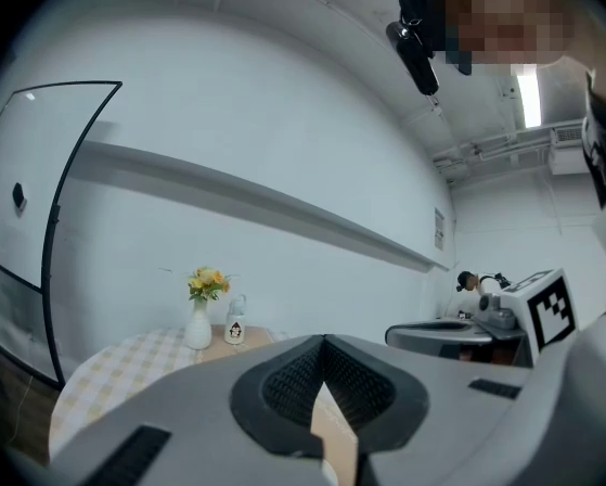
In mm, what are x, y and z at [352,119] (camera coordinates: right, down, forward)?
(343, -908, 1006)

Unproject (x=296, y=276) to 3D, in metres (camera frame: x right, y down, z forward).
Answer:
(-0.038, 0.186, 0.905)

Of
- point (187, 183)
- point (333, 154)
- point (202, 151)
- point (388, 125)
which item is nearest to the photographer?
point (202, 151)

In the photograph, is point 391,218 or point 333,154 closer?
point 333,154

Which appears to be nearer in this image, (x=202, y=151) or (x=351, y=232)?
(x=202, y=151)

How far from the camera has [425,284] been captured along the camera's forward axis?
5.181ft

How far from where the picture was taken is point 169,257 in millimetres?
648

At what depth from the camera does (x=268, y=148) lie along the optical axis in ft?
2.41

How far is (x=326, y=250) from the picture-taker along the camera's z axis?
997 millimetres

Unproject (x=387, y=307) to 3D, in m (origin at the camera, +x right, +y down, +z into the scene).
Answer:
(0.724, 0.558, 1.232)

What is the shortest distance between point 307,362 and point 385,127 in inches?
67.84

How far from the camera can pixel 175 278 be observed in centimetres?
65.3

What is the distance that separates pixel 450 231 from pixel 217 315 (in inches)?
107.92

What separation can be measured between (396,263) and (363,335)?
690 mm

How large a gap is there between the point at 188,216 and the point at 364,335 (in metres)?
1.38

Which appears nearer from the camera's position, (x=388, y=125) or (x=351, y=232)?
(x=351, y=232)

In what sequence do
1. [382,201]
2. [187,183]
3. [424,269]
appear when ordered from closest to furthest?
[187,183] < [382,201] < [424,269]

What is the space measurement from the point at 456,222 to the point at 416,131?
58.49 inches

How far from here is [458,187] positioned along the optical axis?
1.78m

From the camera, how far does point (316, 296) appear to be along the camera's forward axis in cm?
94.1

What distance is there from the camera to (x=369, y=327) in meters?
1.12

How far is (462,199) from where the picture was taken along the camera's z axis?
5.700 ft

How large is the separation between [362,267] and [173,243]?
1135 mm
